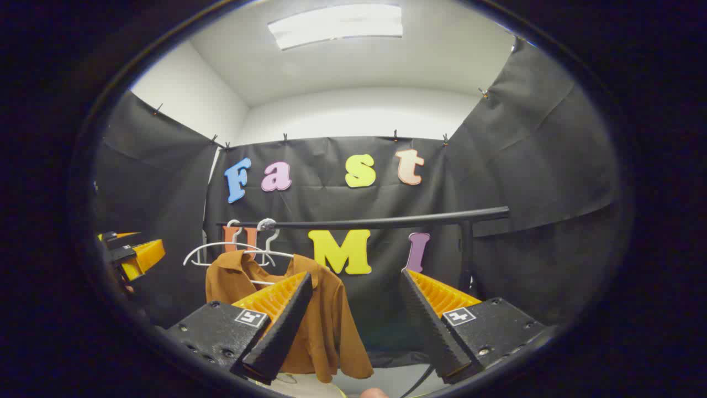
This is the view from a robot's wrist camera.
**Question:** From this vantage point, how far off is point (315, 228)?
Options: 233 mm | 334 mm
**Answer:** 334 mm

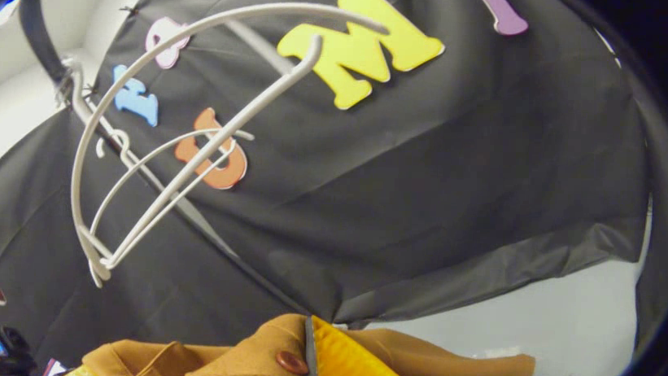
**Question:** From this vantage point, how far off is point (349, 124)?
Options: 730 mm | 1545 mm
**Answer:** 730 mm

